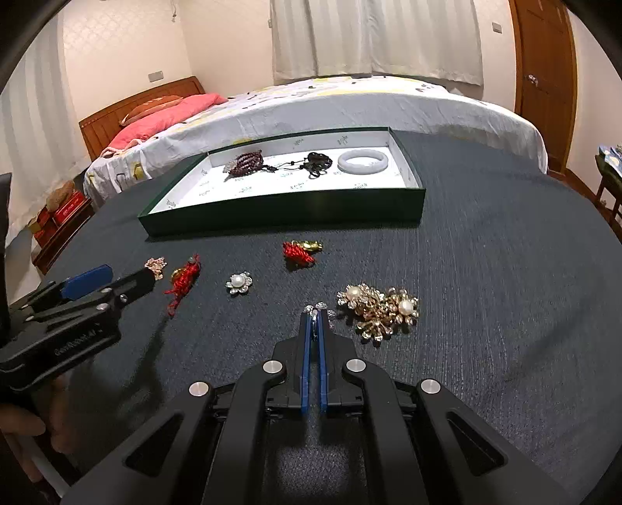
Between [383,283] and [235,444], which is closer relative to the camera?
[235,444]

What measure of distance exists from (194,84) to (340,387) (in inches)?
102.86

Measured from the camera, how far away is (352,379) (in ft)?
0.243

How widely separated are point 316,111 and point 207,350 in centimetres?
56.4

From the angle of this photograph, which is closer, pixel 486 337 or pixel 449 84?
pixel 486 337

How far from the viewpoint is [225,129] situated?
1.923 feet

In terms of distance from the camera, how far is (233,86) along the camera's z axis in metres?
1.677

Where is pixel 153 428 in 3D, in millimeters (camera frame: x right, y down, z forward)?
(-46, 48, 43)

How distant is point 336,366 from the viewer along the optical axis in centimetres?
8.2

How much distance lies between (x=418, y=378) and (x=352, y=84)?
110.7 centimetres

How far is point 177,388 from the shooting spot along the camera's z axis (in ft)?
0.407

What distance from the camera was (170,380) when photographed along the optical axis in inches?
5.05

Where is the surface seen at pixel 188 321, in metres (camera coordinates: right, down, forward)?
(-0.099, 0.048, 0.164)

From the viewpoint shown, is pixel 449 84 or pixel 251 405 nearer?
pixel 251 405

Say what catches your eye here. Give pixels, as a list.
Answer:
- small crystal brooch (320, 306)

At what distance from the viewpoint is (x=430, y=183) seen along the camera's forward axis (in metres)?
0.256

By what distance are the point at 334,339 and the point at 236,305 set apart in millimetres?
97

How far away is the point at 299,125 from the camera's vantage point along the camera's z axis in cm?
53.2
